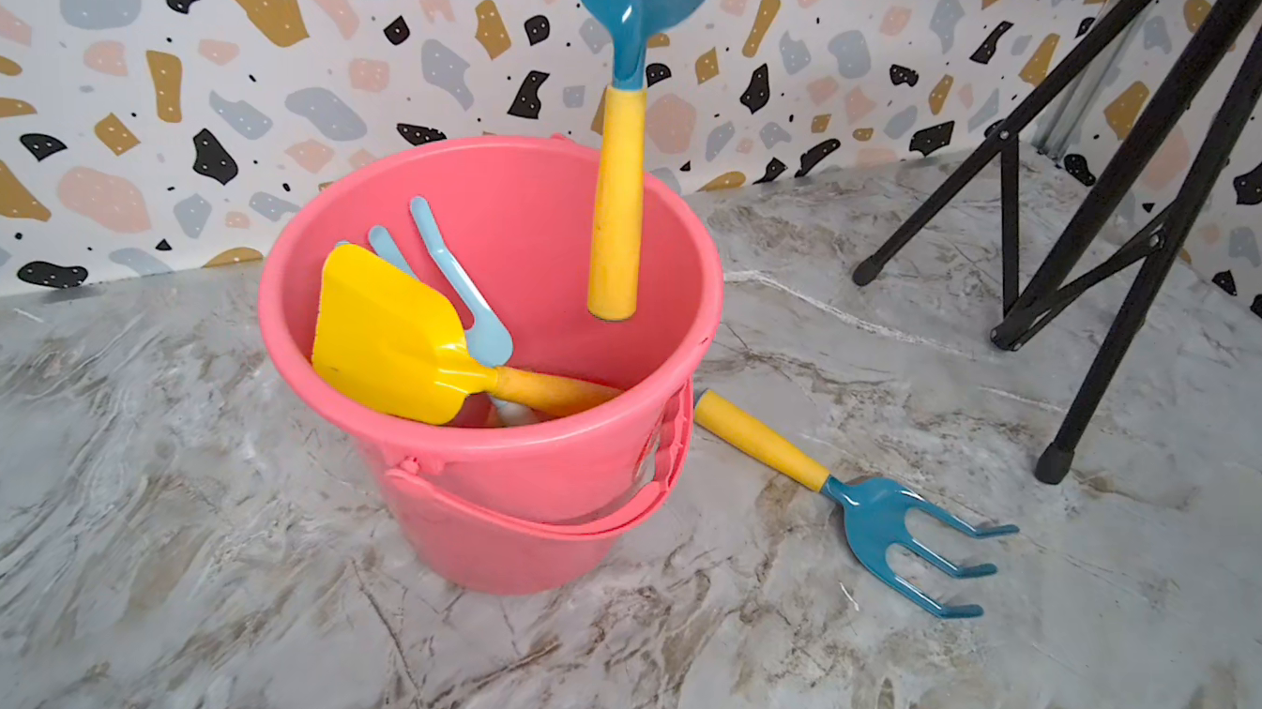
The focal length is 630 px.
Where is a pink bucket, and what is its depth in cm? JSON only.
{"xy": [516, 505], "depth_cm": 26.8}
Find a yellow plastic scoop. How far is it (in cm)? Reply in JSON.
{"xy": [391, 356], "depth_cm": 30.4}
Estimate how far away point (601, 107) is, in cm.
58.6
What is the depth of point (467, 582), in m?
0.366
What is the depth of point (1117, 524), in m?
0.430
